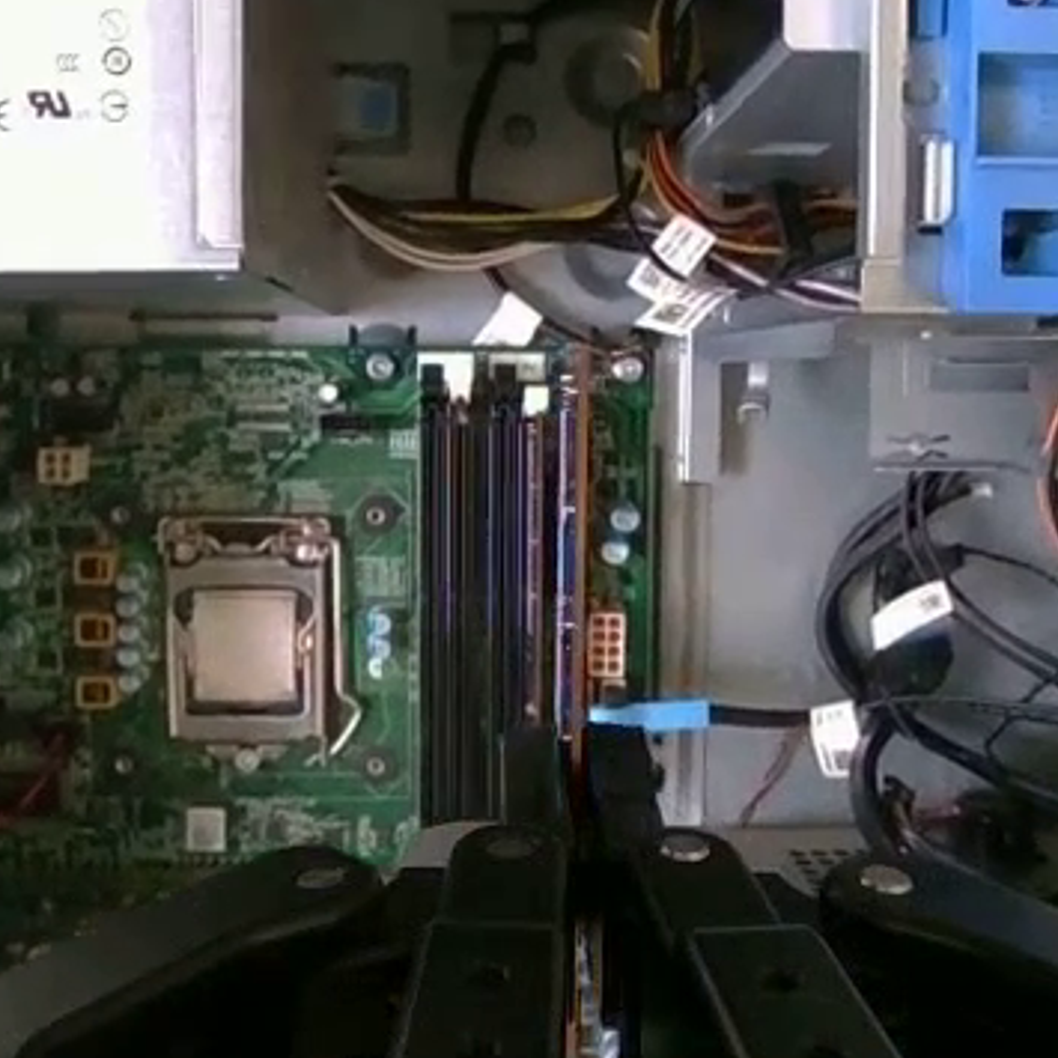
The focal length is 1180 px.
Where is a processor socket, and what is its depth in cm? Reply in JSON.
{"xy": [251, 582], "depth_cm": 34.3}
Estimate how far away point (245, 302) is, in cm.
29.0
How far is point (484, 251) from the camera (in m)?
0.34
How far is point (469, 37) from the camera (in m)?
0.35
